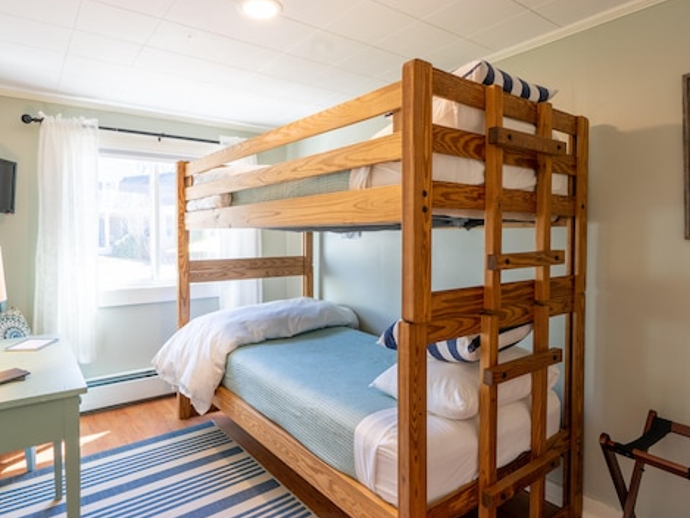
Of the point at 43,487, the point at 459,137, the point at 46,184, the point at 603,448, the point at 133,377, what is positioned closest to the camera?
the point at 459,137

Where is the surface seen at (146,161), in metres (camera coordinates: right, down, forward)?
(-1.65, -0.81, 3.42)

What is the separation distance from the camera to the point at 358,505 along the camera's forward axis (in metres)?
1.64

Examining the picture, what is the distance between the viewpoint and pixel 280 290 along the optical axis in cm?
412

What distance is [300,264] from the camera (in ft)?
11.8

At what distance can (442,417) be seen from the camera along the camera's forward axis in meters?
1.68

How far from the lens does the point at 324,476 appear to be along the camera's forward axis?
1.80m

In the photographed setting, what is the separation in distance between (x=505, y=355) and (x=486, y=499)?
551mm

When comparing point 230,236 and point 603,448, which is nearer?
point 603,448

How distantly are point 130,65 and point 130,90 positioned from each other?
47cm

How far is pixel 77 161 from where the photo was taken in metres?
2.88

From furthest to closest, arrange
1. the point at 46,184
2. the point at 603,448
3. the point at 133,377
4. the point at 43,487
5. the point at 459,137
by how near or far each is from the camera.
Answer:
the point at 133,377 → the point at 46,184 → the point at 43,487 → the point at 603,448 → the point at 459,137

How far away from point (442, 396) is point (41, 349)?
181 centimetres

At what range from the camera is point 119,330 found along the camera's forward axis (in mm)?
3272

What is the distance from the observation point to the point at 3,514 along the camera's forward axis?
195cm

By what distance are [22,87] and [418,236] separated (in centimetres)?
294

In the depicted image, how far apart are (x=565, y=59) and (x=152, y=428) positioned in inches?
129

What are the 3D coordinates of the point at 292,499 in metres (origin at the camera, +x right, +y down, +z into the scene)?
(-0.27, 1.19, 2.20)

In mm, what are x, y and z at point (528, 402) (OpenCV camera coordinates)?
(741, 583, 1886)

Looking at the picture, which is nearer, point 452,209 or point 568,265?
point 452,209

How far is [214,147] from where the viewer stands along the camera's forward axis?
3.61m

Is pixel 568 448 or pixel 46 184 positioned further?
pixel 46 184

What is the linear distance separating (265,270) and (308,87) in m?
1.38
